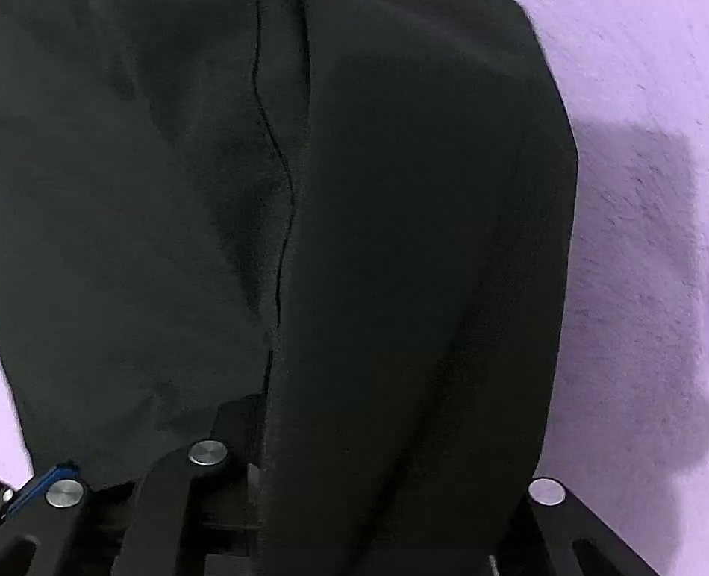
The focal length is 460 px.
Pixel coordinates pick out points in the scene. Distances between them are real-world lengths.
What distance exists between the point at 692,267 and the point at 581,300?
0.051 metres

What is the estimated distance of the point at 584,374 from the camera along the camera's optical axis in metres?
0.167

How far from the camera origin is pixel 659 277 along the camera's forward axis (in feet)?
0.500

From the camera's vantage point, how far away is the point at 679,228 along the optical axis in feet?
0.482

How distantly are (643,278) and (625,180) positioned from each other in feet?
0.126

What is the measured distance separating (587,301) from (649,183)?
5.3 cm

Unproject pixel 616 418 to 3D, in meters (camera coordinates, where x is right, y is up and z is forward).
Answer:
(0.109, -0.055, 0.162)

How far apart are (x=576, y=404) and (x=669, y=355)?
0.044 metres

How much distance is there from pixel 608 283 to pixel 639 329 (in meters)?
0.023

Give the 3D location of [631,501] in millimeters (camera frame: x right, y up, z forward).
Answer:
(124, -95, 160)

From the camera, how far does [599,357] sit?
16.4 centimetres

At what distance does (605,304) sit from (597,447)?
0.060m

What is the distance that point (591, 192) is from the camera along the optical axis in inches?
6.31

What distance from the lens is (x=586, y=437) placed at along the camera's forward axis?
0.167m

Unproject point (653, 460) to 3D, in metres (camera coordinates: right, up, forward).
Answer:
(0.130, -0.075, 0.157)

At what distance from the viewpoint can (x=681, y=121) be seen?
141mm

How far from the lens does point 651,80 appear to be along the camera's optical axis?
0.144m

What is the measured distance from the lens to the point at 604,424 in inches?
6.45
